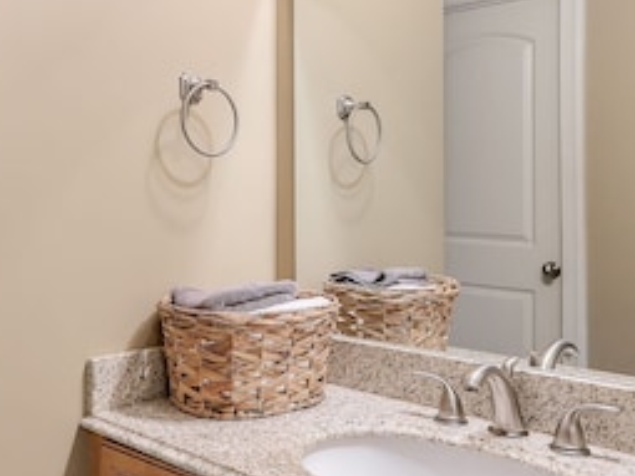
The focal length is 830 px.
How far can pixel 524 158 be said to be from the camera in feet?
5.08

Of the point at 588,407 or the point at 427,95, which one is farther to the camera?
the point at 427,95

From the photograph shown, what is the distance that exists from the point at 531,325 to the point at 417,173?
0.37 metres

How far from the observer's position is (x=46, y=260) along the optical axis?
1.47 m

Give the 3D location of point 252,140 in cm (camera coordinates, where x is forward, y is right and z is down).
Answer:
(185, -15, -22)

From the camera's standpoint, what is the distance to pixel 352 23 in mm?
1811

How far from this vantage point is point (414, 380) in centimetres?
165

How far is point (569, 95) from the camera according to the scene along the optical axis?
148 cm

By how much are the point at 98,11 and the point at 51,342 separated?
635mm

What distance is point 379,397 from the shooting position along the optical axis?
66.9 inches

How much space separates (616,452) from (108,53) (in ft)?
3.64

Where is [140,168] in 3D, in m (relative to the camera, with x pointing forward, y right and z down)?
(1.61, -0.35, -0.14)

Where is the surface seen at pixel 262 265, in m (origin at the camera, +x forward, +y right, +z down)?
(1.88, -0.13, 0.06)

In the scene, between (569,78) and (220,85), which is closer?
(569,78)

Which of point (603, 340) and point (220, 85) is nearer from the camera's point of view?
point (603, 340)

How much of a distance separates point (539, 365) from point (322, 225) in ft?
1.85

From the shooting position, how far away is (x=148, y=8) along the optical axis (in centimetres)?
161

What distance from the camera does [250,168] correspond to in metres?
1.84

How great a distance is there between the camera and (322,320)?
1.61 m

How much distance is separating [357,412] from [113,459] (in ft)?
1.50

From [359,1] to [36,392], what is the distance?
105 centimetres
